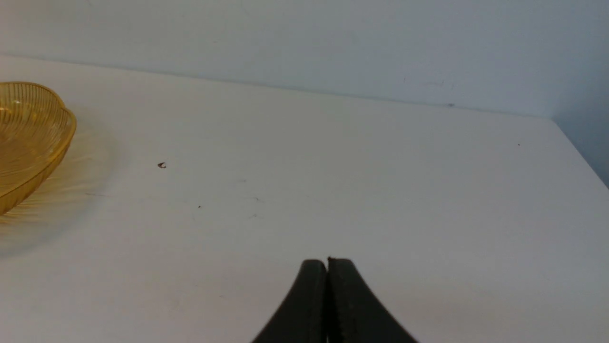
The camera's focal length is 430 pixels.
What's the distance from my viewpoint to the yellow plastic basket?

Around 44.5 cm

